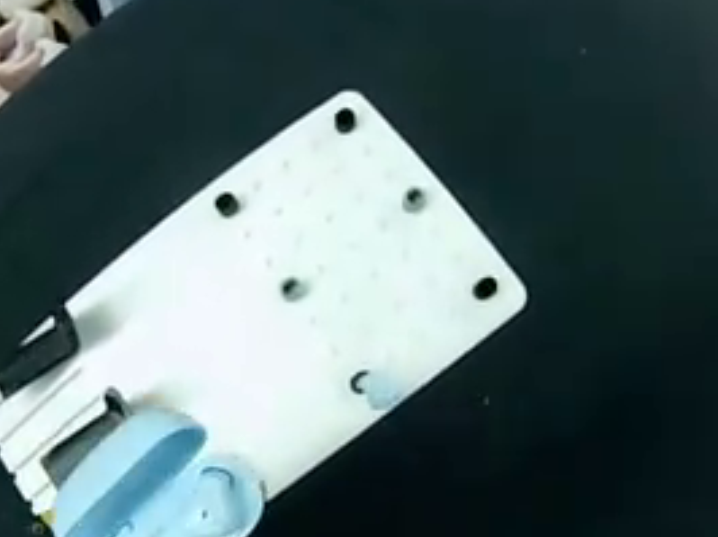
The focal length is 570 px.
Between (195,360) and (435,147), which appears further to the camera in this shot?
(435,147)

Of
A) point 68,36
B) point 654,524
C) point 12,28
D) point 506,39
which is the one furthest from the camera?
point 68,36

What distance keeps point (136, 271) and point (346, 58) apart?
180 mm

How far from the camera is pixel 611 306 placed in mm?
302

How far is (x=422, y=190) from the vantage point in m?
0.309

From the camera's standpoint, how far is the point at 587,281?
306 millimetres

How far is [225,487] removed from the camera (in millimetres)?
130

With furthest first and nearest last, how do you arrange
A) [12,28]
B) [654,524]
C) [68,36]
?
[68,36], [12,28], [654,524]

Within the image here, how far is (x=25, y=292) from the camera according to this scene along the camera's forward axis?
311mm

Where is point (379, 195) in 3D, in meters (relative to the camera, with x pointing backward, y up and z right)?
(-0.310, 0.040, 0.011)

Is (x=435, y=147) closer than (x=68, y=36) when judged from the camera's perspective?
Yes

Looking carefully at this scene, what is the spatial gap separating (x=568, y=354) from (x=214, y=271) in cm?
19.8

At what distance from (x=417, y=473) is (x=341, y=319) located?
0.090 m

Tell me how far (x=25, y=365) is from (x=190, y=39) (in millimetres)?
231

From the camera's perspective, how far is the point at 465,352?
0.296m

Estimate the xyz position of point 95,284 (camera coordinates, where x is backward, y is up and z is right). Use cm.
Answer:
(-30.2, -0.5, -14.9)

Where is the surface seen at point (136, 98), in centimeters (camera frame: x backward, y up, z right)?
(-33.9, 11.5, -14.0)

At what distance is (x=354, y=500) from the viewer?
28.0 cm

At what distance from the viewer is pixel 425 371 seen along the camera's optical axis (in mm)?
288

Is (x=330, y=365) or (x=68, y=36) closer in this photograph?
(x=330, y=365)

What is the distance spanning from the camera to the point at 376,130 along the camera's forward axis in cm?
31.9

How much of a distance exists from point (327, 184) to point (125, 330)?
0.137 m

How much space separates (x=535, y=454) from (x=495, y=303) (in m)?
0.084
